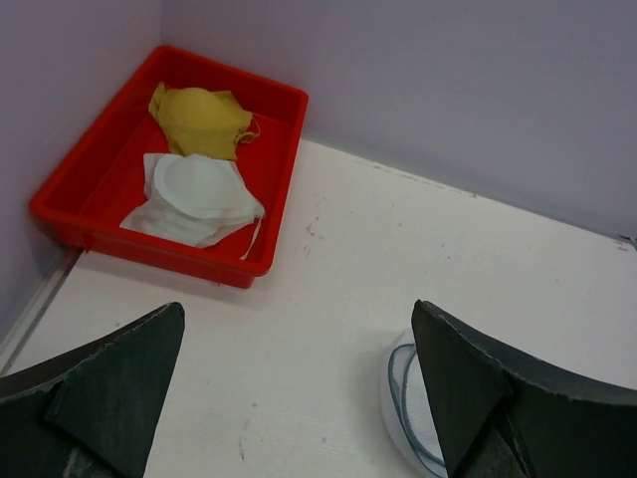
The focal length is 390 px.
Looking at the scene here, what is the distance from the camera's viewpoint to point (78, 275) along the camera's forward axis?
492 mm

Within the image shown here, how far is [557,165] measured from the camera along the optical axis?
83.8 cm

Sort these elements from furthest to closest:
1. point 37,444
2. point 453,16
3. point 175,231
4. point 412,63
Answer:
point 412,63 → point 453,16 → point 175,231 → point 37,444

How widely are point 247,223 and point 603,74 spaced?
679 millimetres

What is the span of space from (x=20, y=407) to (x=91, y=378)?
20mm

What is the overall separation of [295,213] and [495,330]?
39.1 cm

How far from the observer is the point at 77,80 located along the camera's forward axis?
0.484 m

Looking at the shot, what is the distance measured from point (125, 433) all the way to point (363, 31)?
2.344ft

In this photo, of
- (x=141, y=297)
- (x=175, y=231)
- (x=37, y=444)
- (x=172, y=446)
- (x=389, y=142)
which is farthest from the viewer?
(x=389, y=142)

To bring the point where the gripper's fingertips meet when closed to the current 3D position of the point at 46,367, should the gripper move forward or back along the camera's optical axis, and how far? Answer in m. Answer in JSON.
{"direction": "back", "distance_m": 0.063}

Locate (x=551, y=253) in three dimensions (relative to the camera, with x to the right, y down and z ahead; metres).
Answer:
(0.485, 0.024, 0.822)

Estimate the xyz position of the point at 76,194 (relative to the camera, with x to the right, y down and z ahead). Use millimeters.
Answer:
(-335, -64, 516)

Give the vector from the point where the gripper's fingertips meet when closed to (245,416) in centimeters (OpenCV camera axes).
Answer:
(-8.5, 18.0, 30.4)

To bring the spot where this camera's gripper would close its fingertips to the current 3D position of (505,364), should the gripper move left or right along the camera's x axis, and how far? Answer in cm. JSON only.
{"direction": "right", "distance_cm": 4.8}

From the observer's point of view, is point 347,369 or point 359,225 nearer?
point 347,369

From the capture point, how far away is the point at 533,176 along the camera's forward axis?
865 mm

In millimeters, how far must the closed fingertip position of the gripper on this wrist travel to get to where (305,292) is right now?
435

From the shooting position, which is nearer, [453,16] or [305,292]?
[305,292]

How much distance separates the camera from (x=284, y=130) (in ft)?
2.568

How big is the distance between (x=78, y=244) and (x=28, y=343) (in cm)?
13.0

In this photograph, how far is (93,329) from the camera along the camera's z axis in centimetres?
45.9

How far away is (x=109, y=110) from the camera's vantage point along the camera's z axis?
1.884 ft

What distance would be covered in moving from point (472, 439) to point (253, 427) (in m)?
0.407

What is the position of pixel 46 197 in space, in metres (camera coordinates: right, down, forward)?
(-0.331, -0.053, 0.455)

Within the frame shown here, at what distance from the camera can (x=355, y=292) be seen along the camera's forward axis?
1.992 ft

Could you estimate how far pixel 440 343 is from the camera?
0.118 meters

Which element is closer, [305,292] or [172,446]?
[172,446]
